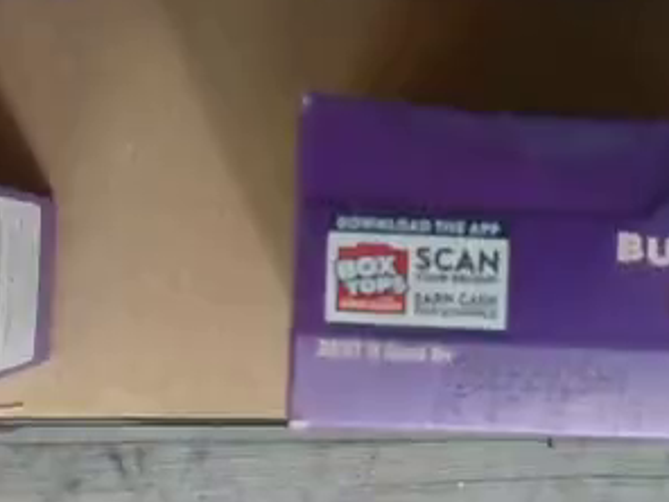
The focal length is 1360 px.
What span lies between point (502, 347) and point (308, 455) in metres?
0.275

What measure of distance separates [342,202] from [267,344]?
204 mm

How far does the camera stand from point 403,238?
185 millimetres

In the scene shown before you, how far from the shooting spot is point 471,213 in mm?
185

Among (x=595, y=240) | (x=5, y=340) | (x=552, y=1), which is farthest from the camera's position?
(x=552, y=1)

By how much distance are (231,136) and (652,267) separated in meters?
0.216

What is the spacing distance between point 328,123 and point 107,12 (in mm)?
212

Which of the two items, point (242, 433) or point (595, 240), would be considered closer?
point (595, 240)

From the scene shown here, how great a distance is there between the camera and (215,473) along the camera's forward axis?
0.453m

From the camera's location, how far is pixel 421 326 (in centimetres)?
18.5

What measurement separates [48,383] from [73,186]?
55mm

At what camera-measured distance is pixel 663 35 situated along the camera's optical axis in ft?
1.261

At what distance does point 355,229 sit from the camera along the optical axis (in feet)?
0.608

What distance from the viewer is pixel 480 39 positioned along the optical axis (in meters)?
0.384

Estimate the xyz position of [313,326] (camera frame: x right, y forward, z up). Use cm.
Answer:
(-0.3, 18.6, -1.0)

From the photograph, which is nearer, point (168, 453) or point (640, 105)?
point (640, 105)

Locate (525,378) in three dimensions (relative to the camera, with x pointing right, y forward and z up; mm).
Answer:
(26, 185, -17)

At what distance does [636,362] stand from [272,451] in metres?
0.280

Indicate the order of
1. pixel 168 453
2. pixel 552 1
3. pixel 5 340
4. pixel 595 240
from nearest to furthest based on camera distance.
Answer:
pixel 595 240 → pixel 5 340 → pixel 552 1 → pixel 168 453

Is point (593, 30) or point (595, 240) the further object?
point (593, 30)

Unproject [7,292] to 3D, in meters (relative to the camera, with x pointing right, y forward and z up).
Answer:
(-0.079, 0.331, -0.010)

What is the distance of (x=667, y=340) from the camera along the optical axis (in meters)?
0.185

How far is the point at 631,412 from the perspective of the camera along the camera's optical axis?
186 mm
